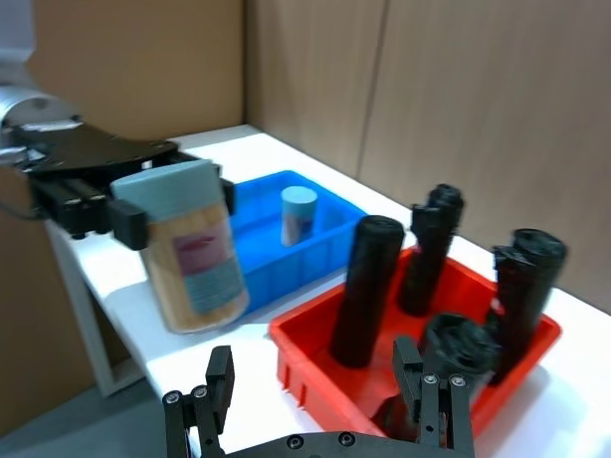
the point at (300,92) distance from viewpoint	81.4 cm
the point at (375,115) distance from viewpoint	69.5 cm
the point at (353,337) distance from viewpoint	37.8 cm
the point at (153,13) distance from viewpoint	73.0 cm
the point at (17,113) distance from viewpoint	24.4 cm
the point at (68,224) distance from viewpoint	17.1 cm
